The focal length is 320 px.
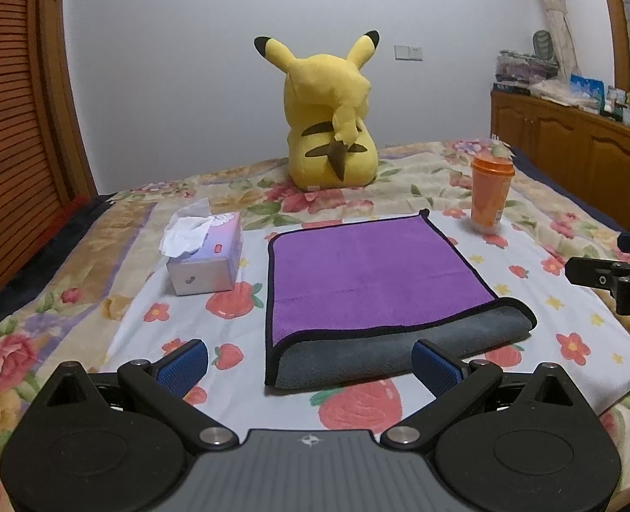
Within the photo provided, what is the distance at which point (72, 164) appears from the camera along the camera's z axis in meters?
1.328

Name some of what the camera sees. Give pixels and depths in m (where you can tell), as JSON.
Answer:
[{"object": "yellow plush toy", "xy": [330, 119], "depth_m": 0.712}, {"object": "tissue box", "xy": [205, 257], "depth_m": 0.403}, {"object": "purple towel", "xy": [373, 272], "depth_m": 0.435}, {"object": "wooden cabinet", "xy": [573, 145]}, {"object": "wooden door", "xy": [6, 124]}, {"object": "orange cup", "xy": [489, 193], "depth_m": 0.471}]

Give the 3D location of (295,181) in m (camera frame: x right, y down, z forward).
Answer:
(-0.050, -0.195, 0.812)

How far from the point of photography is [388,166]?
90.5 centimetres

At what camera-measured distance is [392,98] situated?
1.614 m

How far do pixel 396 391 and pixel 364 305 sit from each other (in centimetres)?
12.7

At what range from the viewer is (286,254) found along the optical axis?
1.616 ft

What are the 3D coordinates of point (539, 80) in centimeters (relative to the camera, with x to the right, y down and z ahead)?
(126.2, -100.5, 124.0)

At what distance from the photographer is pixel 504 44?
4.684 feet

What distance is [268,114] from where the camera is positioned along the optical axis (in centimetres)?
157.8

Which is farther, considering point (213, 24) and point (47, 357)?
point (213, 24)

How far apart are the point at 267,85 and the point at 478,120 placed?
4.326ft

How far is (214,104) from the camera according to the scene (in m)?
1.503

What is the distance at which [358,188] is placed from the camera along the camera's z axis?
2.462 feet

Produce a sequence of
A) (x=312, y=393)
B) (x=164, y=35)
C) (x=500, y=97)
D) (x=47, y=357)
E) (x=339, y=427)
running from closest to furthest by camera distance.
(x=339, y=427), (x=312, y=393), (x=47, y=357), (x=164, y=35), (x=500, y=97)

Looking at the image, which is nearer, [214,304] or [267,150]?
[214,304]

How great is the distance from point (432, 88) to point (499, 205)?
1.487 meters

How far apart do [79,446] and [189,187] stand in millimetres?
953
